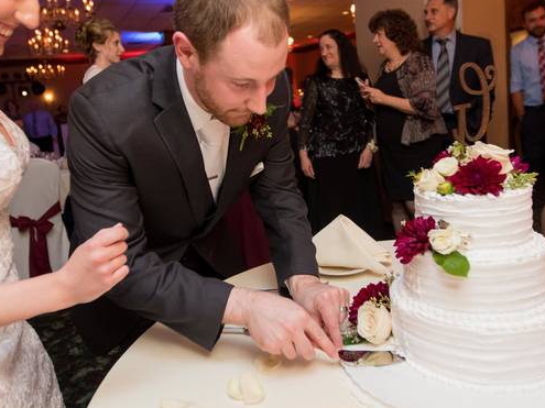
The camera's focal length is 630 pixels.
The wedding cake at (478, 277) and the spot at pixel (427, 371) sit about 6.3 inches from each other.
Between the spot at pixel (117, 177) and the wedding cake at (478, 277), the one more in the foreground is the wedding cake at (478, 277).
The range from the camera to the spot at pixel (450, 196) is 34.8 inches.
Seen from the camera, the spot at pixel (427, 371) lies at a depth of 35.2 inches.
The real-world distance between the spot at pixel (117, 177) and the spot at pixel (450, 196) is approximately 22.1 inches.
In this image, the depth of the spot at pixel (523, 374) is roughly 33.3 inches.
